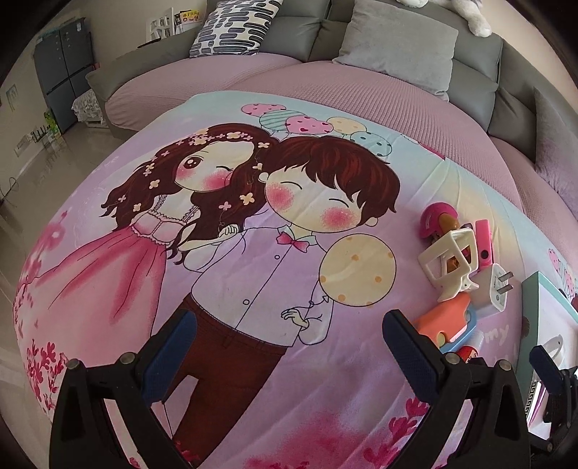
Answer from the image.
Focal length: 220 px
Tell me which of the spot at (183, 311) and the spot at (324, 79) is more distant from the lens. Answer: spot at (324, 79)
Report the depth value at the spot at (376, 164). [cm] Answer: 22.6
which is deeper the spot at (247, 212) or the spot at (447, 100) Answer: spot at (447, 100)
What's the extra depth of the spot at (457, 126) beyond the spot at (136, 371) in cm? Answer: 30.6
